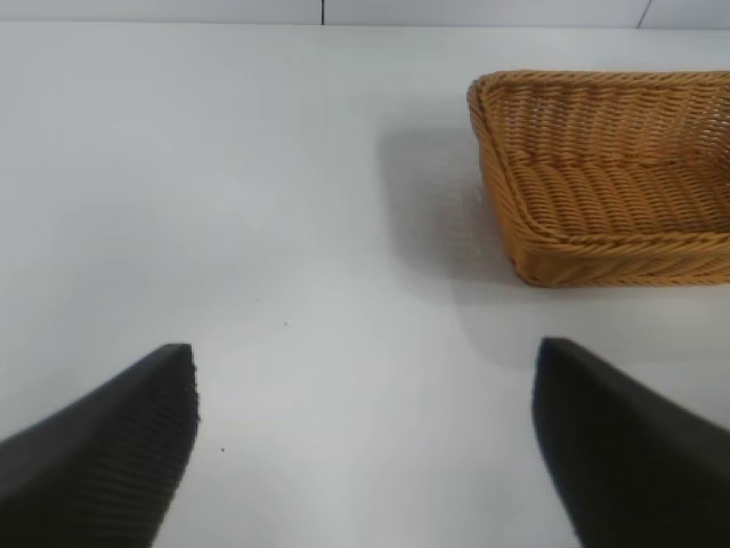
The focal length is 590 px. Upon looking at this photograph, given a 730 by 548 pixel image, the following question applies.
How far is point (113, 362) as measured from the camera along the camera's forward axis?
396 millimetres

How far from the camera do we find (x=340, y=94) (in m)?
0.596

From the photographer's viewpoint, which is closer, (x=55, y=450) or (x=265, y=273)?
(x=55, y=450)

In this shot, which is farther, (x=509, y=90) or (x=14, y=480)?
(x=509, y=90)

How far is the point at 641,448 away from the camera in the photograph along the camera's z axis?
82 millimetres

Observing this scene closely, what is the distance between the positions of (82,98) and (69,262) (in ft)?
0.652

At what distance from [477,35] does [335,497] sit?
538 millimetres

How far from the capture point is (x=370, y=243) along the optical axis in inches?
18.82

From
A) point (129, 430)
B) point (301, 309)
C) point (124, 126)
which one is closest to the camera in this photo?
point (129, 430)

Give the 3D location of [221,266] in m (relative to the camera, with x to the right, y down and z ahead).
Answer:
(-0.115, 0.006, 0.453)

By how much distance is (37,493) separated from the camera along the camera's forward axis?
6.7 cm

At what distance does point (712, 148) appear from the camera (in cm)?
54.2

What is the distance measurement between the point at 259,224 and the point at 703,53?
1.862 ft

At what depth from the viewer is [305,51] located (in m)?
0.637

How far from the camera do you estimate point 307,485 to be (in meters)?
0.355

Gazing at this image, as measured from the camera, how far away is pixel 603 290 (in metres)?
0.465

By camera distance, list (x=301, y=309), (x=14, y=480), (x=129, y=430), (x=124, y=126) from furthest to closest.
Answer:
(x=124, y=126) > (x=301, y=309) > (x=129, y=430) > (x=14, y=480)

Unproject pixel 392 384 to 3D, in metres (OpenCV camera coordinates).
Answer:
(0.014, 0.085, 0.401)

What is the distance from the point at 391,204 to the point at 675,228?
0.234 meters

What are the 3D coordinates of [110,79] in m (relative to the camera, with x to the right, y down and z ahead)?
(-0.257, -0.176, 0.583)

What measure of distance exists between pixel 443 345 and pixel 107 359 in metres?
0.230

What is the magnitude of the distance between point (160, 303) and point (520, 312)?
0.875ft

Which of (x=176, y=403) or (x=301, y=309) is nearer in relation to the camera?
(x=176, y=403)
